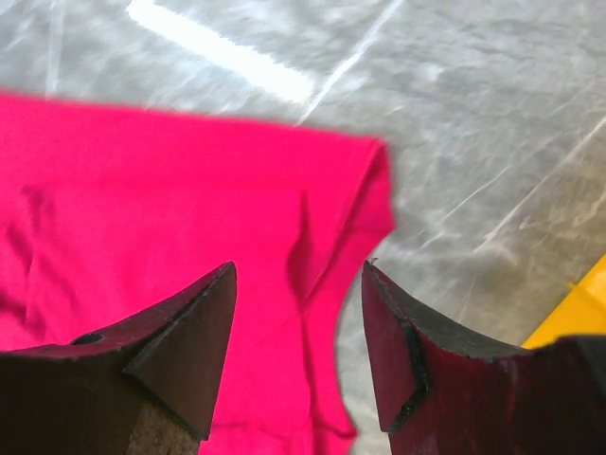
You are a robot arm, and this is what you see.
In a right-to-left scan of the image, is the cloth at 125,203 met after or before the midpoint? after
A person stands in front of the camera, facing it. Which of their hands, left or right, is nearer to the cloth at 125,203? right
